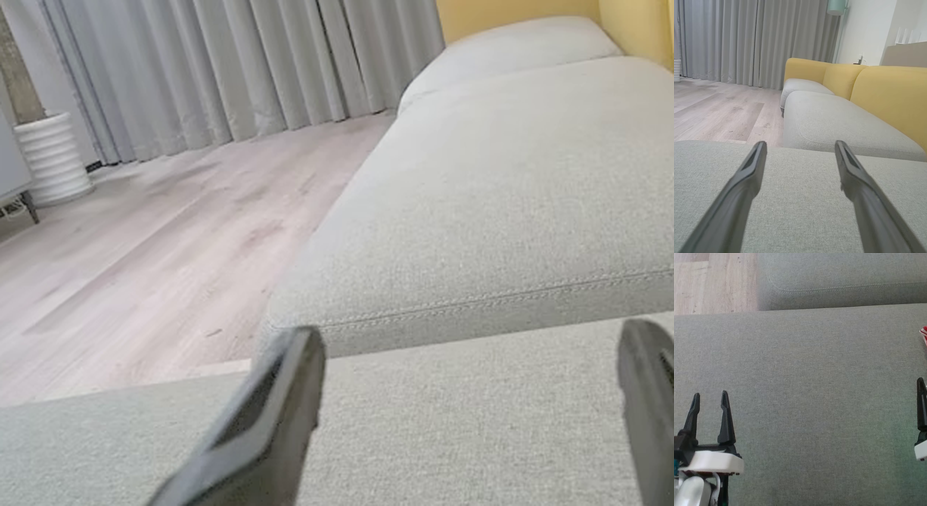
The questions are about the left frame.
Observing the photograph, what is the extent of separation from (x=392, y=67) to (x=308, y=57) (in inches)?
16.72

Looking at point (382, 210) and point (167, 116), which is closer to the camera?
point (382, 210)

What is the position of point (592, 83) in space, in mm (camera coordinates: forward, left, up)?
(1173, -423, 284)

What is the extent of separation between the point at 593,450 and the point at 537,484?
30mm

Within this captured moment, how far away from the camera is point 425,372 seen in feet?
1.350

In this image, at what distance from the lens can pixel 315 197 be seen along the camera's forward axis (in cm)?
243.5

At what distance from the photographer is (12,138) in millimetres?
3062

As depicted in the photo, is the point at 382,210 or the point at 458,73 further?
the point at 458,73

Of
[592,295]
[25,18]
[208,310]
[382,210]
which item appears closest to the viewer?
[592,295]

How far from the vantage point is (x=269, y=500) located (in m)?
0.085

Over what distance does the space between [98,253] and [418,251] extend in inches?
77.27

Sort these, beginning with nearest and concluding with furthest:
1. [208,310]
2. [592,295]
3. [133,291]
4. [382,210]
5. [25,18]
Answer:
[592,295] → [382,210] → [208,310] → [133,291] → [25,18]

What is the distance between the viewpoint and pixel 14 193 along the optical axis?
9.953ft

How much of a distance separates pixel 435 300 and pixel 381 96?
328.2cm

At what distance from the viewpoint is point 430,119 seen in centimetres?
121.2

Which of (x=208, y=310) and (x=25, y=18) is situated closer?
(x=208, y=310)

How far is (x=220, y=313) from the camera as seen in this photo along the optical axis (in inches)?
65.83

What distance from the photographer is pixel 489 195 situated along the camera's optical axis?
72.2 centimetres

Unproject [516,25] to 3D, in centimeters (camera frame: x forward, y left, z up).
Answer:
(257.4, -64.3, 81.4)

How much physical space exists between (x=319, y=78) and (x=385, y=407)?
11.711 feet

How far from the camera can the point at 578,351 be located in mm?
383

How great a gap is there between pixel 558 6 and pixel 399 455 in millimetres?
2655

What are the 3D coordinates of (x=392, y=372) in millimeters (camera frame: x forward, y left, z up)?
(425, -33, -70)
